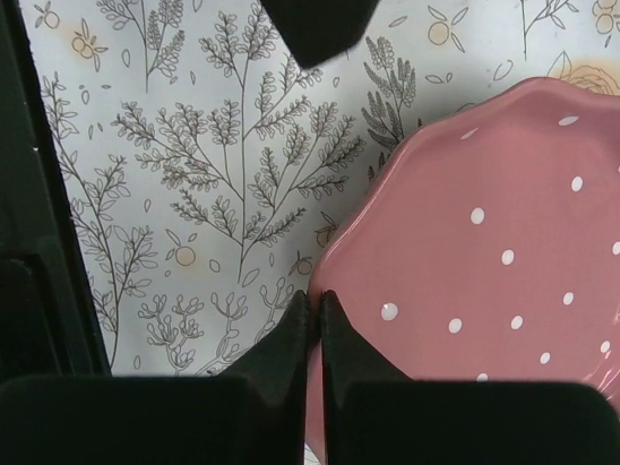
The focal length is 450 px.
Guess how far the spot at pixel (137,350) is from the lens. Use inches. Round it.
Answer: Relative to the camera, the spot at pixel (137,350) sits at a depth of 8 inches.
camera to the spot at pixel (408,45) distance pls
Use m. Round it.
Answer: Relative to the camera, the spot at pixel (408,45) sits at a depth of 0.19 metres.
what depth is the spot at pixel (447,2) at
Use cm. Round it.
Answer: Seen from the camera, the spot at pixel (447,2) lies at a depth of 19 centimetres.
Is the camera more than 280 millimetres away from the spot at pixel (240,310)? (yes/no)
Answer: no
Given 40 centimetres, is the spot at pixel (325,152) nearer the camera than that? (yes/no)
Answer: yes
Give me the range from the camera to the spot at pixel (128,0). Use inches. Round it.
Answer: From where the picture was taken, the spot at pixel (128,0) is about 7 inches away.
